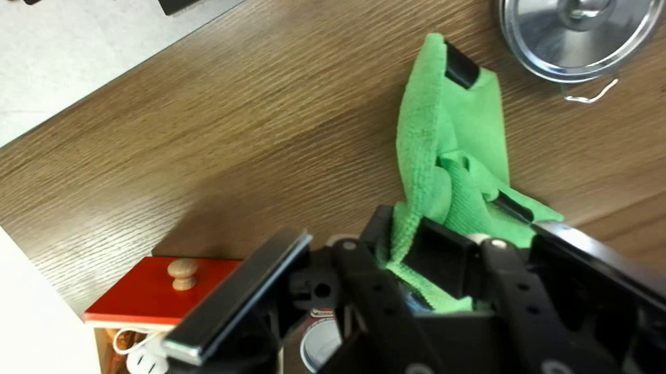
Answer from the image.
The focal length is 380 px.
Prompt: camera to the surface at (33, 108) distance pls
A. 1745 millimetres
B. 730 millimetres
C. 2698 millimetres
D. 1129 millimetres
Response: D. 1129 millimetres

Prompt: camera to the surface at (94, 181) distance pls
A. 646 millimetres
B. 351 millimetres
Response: B. 351 millimetres

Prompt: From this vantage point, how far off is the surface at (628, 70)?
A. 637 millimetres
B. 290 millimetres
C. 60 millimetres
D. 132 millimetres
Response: B. 290 millimetres

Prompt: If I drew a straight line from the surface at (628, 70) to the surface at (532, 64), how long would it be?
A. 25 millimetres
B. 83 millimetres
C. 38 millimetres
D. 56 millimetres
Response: B. 83 millimetres

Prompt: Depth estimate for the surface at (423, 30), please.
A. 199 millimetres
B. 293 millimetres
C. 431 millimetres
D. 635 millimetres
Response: B. 293 millimetres

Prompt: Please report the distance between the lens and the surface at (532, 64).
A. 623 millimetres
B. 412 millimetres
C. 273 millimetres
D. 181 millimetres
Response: C. 273 millimetres

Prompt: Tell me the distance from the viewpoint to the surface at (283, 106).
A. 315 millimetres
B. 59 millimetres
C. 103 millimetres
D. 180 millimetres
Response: A. 315 millimetres

